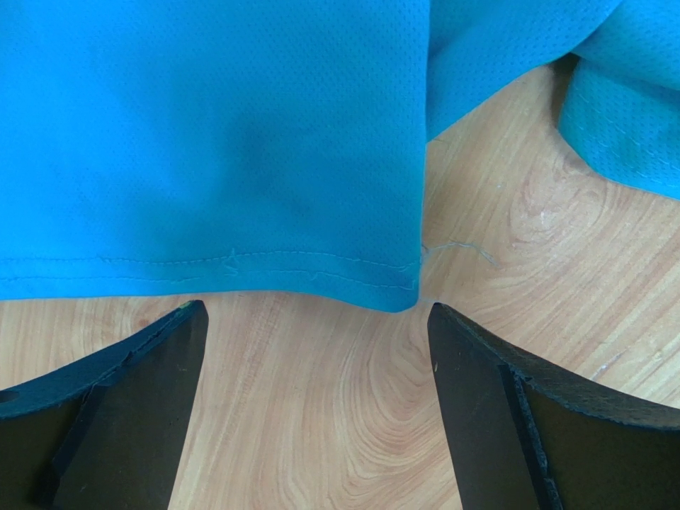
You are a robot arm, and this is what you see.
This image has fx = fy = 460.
Is the teal t-shirt @ (178, 139) more distant from the camera than 3 inches? Write 1 for yes and 0 for no.
=> 1
Please tell me the depth of the surface at (215, 74) as seen from the camera. (Unit: inches) Leave out the unit.
=> 5.1
Depth to the surface at (583, 109), please. (Unit: inches) Leave out the unit.
=> 4.9
How far back from the lens is the surface at (501, 228) (inches)? Leave out the unit.
=> 5.8
